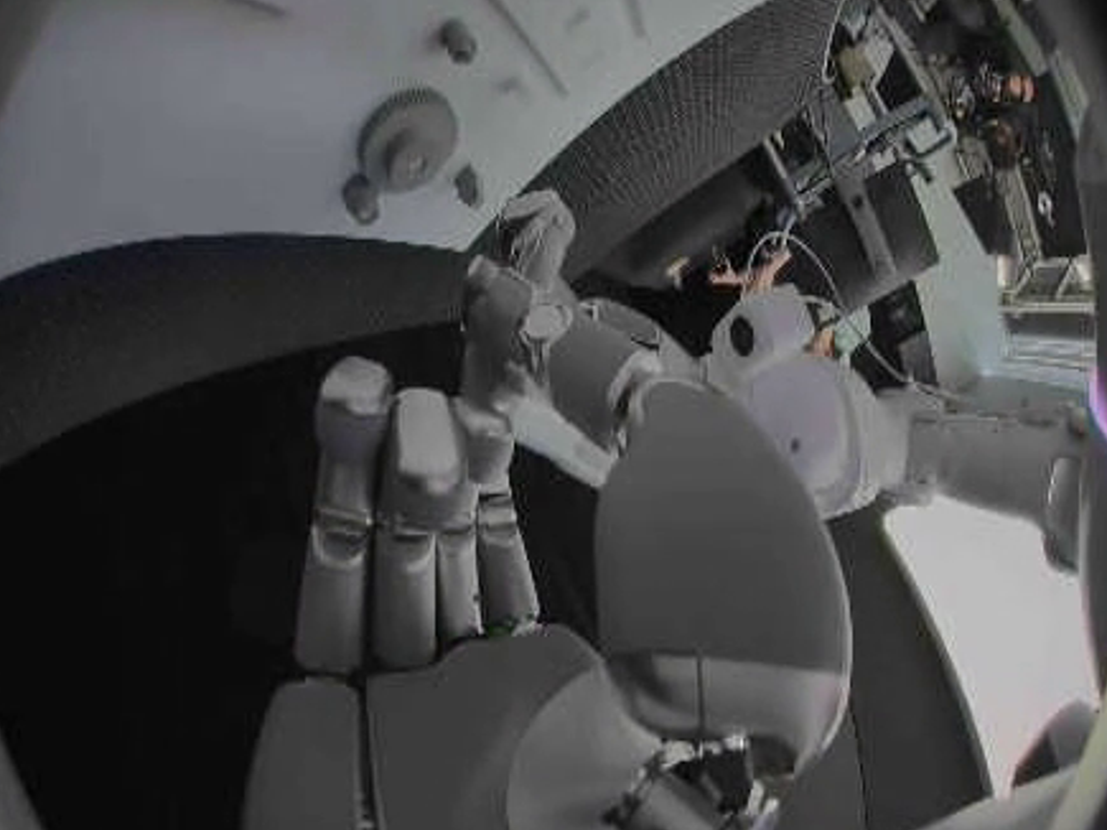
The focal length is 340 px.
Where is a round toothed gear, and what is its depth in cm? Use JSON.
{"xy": [408, 138], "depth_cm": 15.6}
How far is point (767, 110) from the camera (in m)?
0.35
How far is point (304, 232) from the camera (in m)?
0.18
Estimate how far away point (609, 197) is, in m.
0.42
